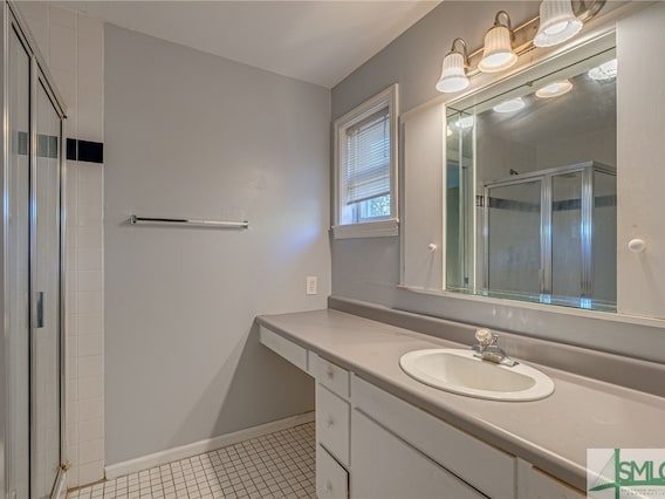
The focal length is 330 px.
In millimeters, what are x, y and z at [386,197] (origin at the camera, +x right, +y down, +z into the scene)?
(329, -314, 1990)

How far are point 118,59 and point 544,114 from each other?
204cm

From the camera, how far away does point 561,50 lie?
1.13 meters

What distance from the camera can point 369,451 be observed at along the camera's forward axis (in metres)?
1.15

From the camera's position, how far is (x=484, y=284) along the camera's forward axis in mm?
1418

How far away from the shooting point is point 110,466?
67.6 inches

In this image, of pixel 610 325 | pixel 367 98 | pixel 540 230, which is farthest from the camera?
pixel 367 98

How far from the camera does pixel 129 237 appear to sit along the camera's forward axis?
175cm

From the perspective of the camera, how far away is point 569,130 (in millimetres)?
1149

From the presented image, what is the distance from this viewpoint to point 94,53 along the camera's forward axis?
1.68 meters

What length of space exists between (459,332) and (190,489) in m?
1.52

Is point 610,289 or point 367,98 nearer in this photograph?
point 610,289

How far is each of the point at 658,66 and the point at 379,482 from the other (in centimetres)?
150

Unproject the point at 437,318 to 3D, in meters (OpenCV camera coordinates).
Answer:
(0.50, 0.33, 1.59)

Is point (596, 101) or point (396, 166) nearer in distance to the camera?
point (596, 101)

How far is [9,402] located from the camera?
987mm

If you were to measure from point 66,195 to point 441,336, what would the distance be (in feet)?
6.31

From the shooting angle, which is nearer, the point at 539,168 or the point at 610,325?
the point at 610,325

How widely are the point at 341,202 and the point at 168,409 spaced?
1643 millimetres

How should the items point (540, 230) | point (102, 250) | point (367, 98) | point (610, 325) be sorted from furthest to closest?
point (367, 98) > point (102, 250) > point (540, 230) > point (610, 325)

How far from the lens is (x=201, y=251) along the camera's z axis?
195cm

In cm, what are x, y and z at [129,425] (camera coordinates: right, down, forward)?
(-108, 94, 177)

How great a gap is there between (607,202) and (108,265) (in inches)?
84.3
